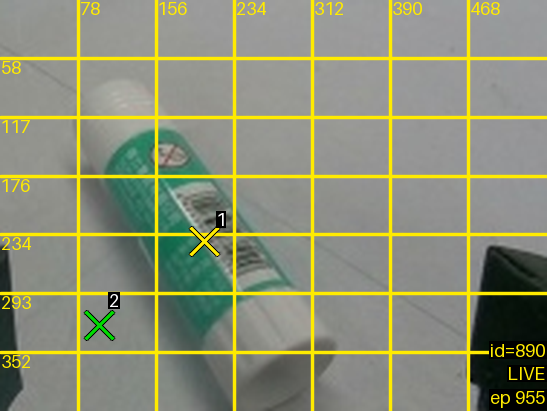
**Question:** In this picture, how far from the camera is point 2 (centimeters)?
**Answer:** 15.2

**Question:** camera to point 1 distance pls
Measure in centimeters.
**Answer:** 13.8

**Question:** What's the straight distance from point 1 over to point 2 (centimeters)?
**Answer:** 3.8

